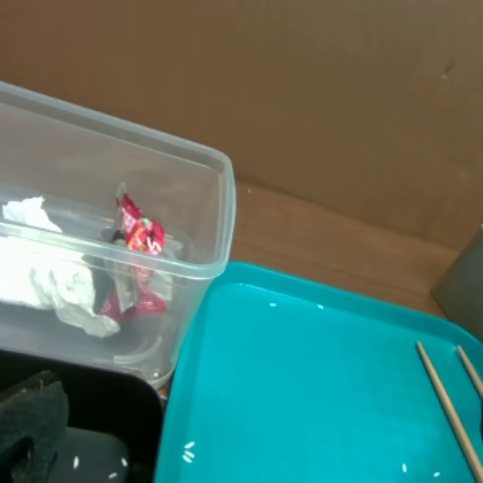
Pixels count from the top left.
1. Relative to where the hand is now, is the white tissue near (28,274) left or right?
Left.
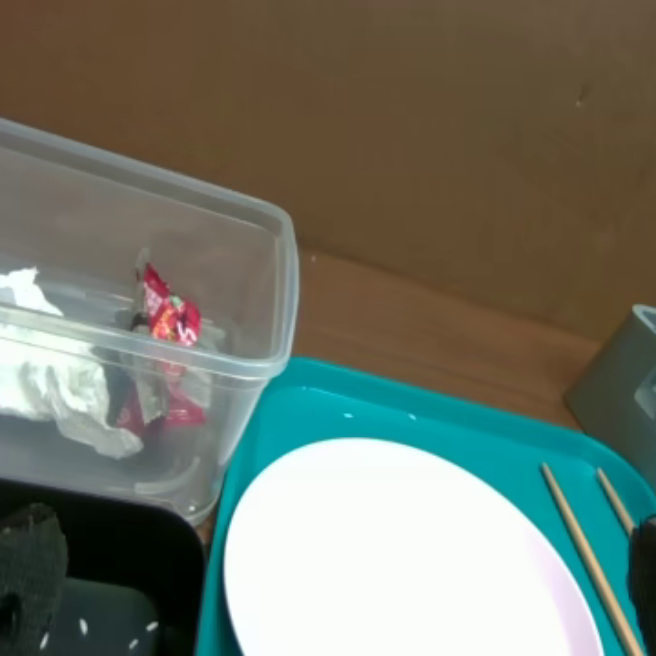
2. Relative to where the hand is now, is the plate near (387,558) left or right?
Right.
